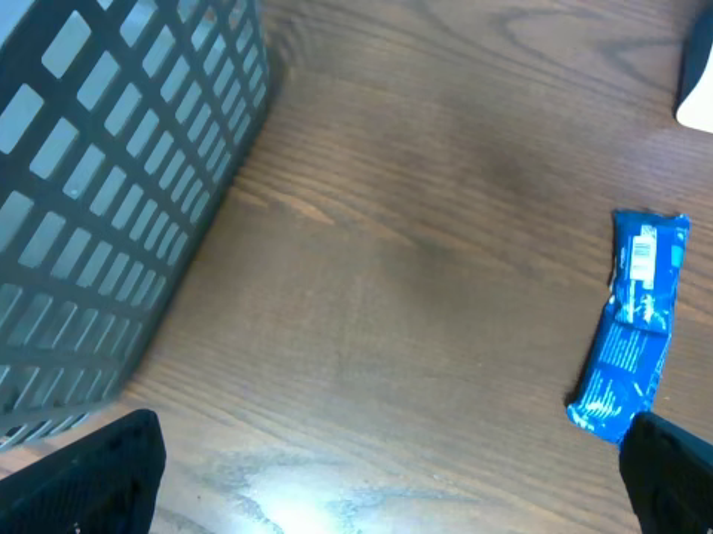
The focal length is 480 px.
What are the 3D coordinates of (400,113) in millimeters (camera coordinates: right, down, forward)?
(42, -145, 453)

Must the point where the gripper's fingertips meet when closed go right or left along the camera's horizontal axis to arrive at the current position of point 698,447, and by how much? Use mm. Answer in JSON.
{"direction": "right", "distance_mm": 49}

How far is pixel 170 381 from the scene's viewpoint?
1.308 ft

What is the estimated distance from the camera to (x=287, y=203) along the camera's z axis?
435 mm

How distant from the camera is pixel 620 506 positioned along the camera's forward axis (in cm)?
34.9

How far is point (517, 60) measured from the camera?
0.460 m

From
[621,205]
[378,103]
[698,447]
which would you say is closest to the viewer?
[698,447]

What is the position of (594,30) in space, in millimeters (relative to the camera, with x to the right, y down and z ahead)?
(239, -237, 464)

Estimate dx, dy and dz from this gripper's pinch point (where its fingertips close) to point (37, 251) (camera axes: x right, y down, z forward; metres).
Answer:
(-0.151, -0.041, 0.135)

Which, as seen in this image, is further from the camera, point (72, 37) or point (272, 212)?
point (272, 212)

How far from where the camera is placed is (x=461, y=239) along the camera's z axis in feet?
1.361

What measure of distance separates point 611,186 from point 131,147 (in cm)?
38.2

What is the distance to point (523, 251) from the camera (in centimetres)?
40.8

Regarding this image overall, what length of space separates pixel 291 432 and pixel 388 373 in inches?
3.48

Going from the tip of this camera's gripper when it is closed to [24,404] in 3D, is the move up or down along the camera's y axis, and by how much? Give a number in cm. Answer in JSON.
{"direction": "down", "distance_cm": 4.0}

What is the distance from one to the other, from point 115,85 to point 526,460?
36.3 cm

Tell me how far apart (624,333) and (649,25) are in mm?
323

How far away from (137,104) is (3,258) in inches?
3.89

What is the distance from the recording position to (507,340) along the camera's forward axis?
38.9cm

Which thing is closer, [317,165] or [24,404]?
[24,404]

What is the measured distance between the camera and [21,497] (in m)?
0.067

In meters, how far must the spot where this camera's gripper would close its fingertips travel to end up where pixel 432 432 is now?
0.300

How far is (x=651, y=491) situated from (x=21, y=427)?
12.34 inches

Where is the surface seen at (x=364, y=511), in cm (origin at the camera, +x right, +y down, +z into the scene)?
(0.7, 18.4, 36.2)

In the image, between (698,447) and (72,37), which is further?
(72,37)

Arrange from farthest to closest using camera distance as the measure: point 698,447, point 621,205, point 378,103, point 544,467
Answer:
point 378,103 > point 621,205 > point 544,467 > point 698,447

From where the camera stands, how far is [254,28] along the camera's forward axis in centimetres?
35.3
